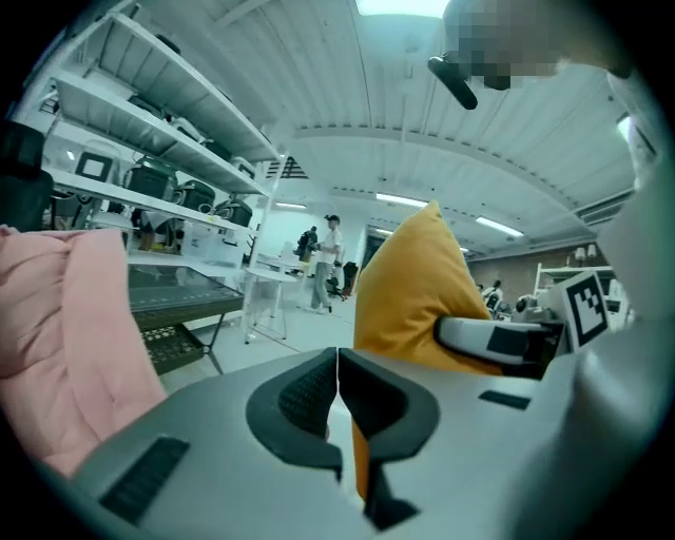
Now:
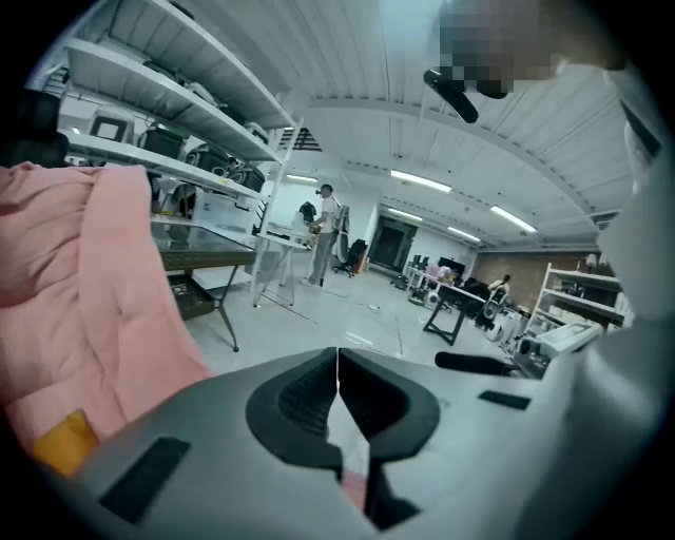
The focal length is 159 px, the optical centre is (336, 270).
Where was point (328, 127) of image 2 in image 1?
[313, 155]
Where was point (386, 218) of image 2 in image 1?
[375, 238]
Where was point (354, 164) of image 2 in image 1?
[341, 189]
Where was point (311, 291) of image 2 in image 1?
[303, 321]
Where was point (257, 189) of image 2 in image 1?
[245, 223]
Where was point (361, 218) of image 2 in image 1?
[350, 241]
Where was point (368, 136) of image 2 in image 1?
[352, 162]
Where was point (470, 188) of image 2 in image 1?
[455, 202]
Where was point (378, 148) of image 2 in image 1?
[362, 173]
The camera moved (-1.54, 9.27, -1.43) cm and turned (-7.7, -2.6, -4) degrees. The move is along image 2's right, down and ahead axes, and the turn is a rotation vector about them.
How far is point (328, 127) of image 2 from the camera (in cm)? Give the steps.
Match in image 1: (313, 155)
Lens distortion: too large to triangulate
Estimated depth ≈ 251.6 cm
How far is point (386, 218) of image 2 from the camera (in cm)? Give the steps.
Match in image 1: (375, 238)
Lens distortion: small
Corrected for the turn = (375, 238) rotated by (7.7, 2.6, 4) degrees = (387, 218)
Disparity in x = 387 - 386 = 1 px, too small to triangulate
Estimated depth ≈ 535.9 cm
